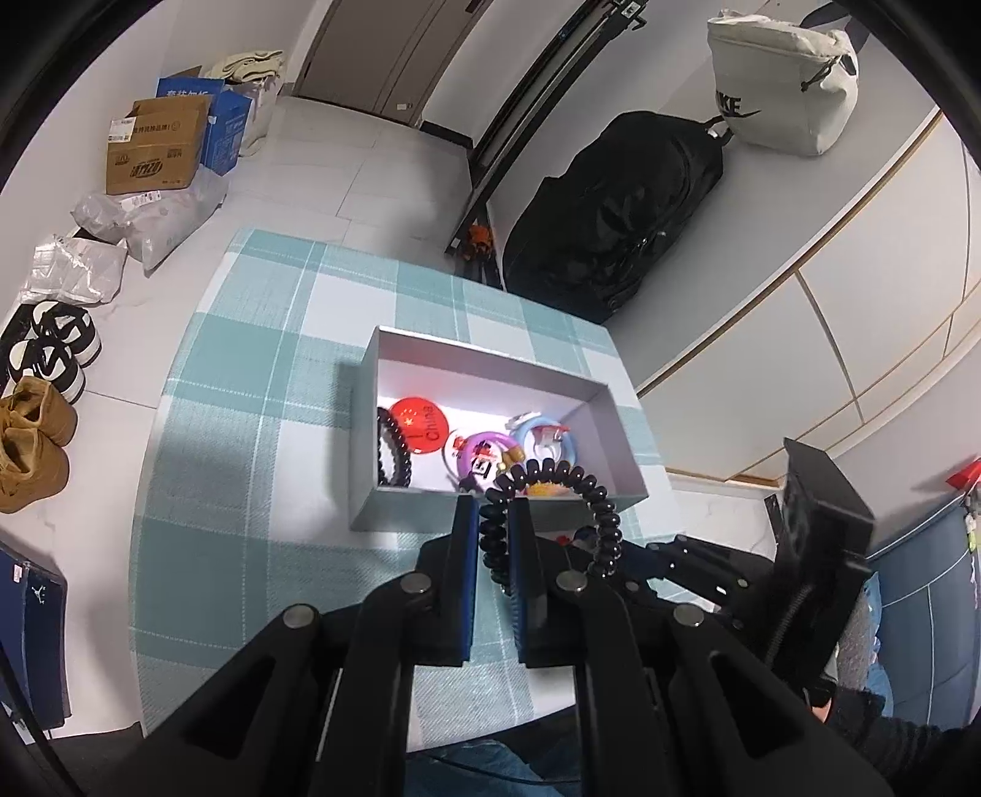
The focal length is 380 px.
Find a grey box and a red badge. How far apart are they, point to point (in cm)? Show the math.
Grey box: pixel (468, 380), depth ~ 25.2 cm
Red badge: pixel (423, 424), depth ~ 24.6 cm
Difference across the image ~ 4.1 cm
Depth difference = 25.2 - 24.6 = 0.6 cm
Distance = sqrt(difference across the image**2 + depth difference**2) = sqrt(4.1**2 + 0.6**2) = 4.1 cm
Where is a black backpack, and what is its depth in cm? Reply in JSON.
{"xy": [580, 250], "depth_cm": 53.0}
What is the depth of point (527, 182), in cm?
105.9
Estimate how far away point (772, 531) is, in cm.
144.0
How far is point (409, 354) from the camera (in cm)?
22.1
